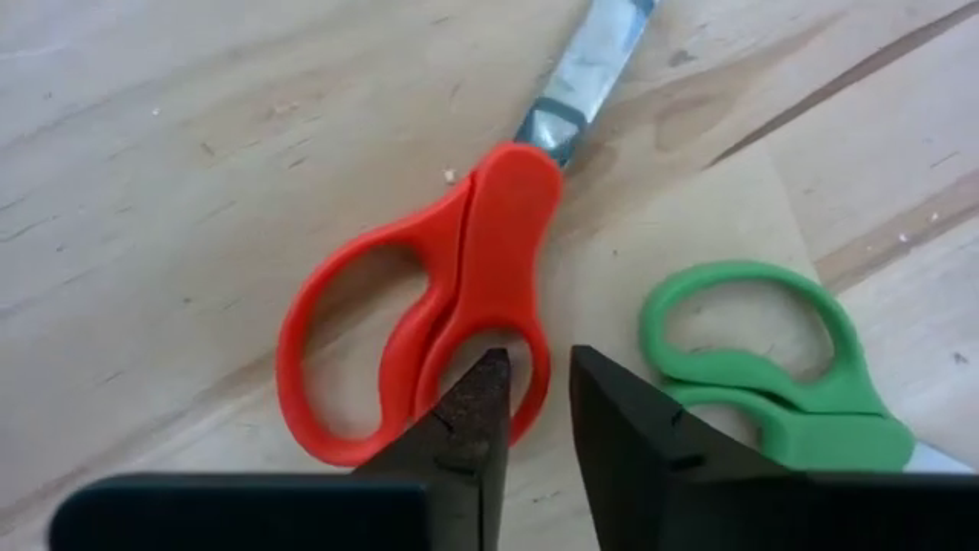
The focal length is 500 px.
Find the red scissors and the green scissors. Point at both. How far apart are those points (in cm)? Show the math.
Red scissors: pixel (474, 236), depth ≈ 9.5 cm
Green scissors: pixel (831, 429), depth ≈ 12.0 cm
Gap across the image ≈ 9.7 cm
Depth gap = 12.0 − 9.5 = 2.5 cm
Straight-line distance = √(gap across the image² + depth gap²) = √(9.7² + 2.5²) = 10.0 cm
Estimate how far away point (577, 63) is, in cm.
9.7
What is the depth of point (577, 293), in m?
0.107
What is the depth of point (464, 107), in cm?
9.6
